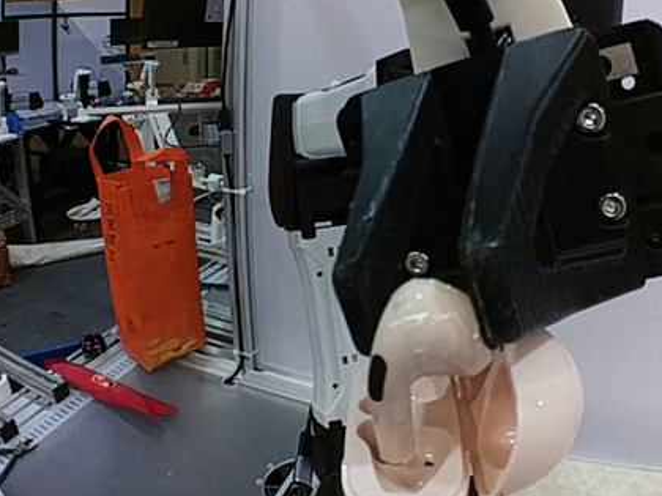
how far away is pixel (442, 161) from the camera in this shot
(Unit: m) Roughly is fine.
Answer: 0.12 metres
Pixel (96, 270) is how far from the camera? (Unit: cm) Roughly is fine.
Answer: 300 centimetres
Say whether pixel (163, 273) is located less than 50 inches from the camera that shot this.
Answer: yep
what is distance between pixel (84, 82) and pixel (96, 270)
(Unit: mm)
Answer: 1360 millimetres
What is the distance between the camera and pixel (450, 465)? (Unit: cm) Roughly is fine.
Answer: 8 centimetres
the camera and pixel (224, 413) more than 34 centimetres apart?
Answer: yep
